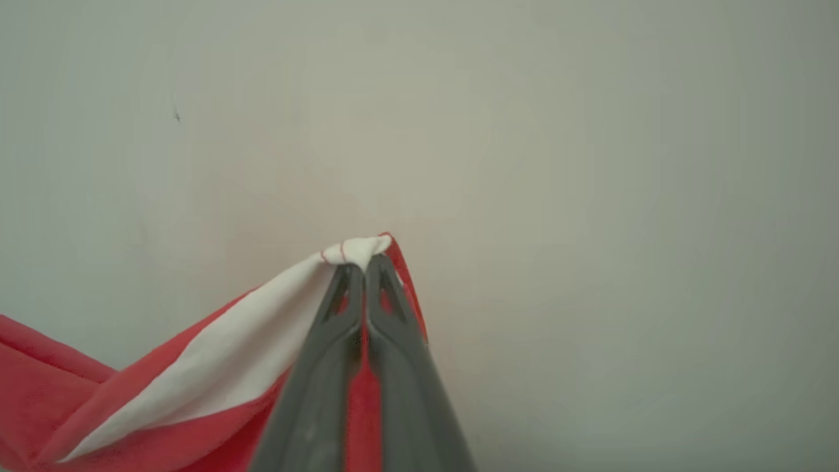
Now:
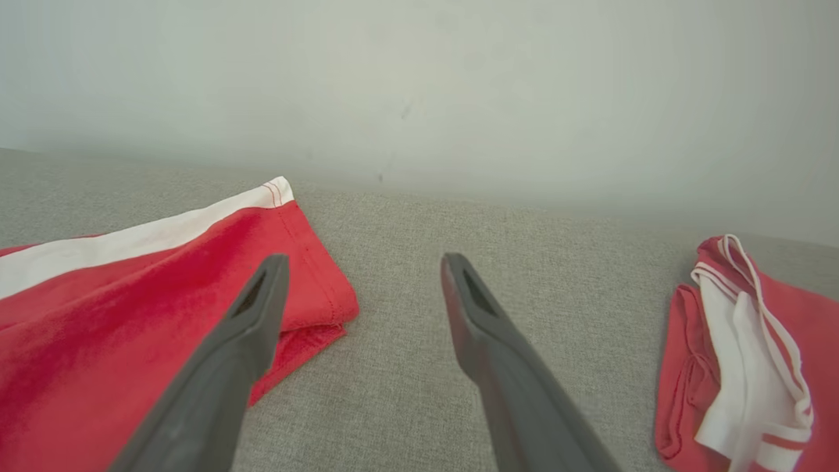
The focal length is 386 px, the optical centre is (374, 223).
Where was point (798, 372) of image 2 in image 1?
out of view
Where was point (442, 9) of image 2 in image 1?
[475, 301]
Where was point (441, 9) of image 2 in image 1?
[474, 301]
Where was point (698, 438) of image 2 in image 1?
out of view
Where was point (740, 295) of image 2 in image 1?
out of view
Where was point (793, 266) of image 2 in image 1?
out of view
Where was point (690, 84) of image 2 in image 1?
[799, 382]
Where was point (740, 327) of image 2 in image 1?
out of view
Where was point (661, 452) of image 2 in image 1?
out of view
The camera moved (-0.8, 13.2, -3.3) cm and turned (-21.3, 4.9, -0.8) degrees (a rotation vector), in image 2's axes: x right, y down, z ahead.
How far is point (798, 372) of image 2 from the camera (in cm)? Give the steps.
In image 1: out of view, so can't triangulate
Depth: about 17.2 cm
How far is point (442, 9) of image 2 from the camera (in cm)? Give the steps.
In image 1: (475, 301)
Lens distortion: small
Corrected for the turn = (475, 301) rotated by (21.3, -4.9, 0.8) degrees = (440, 157)
Shift in y = 157 - 9 = 148 px
Pixels from centre = 157 - 223 = -66 px
Depth = (focal length * move down - pixels from centre * move ahead) / shift = (386 * 13.2 - (-66) * (-3.3)) / 148 = (5095.2 - 217.8) / 148 = 4877.4 / 148 = 33.0 cm
